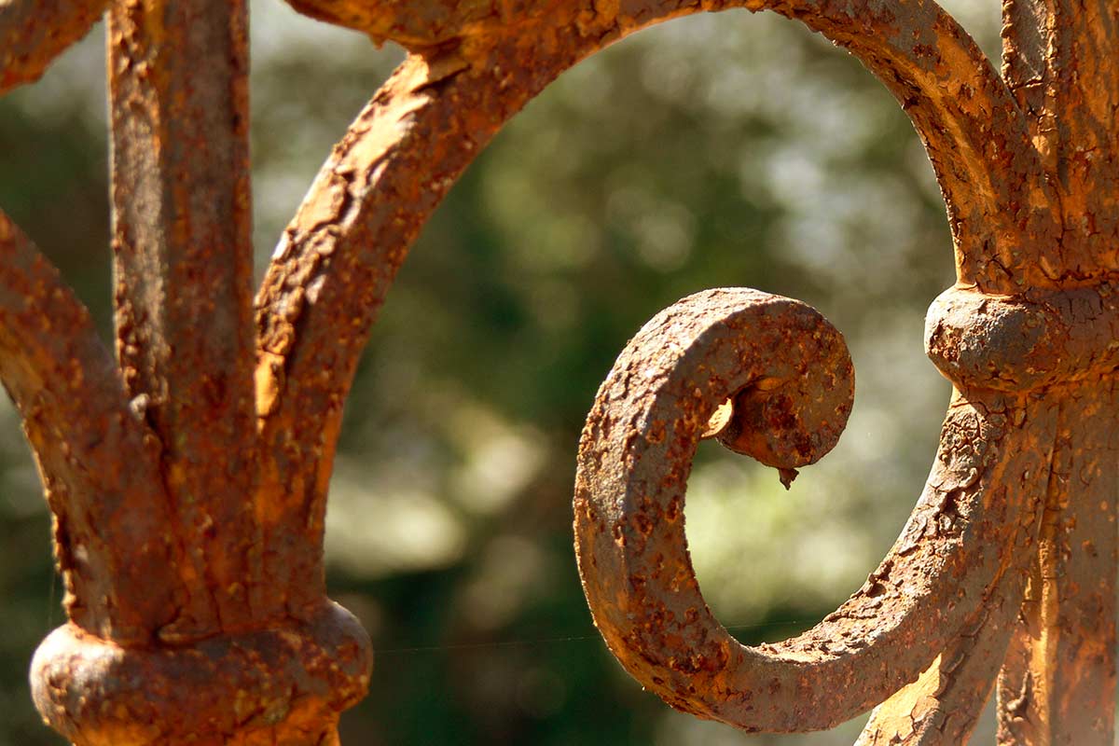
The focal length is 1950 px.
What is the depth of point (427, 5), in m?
0.272
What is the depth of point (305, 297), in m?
0.270
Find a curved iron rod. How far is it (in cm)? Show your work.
Position in the image: (659, 559)
Edges: (578, 458), (1015, 609)
Size in pixels = √((1015 - 578)² + (609 - 458)²) = 462 px
Physical size ≈ 7.5 cm
Depth = focal length · physical size / size in pixels = 1950 · 7.5 / 462 = 31.7 cm
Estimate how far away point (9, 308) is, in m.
0.252
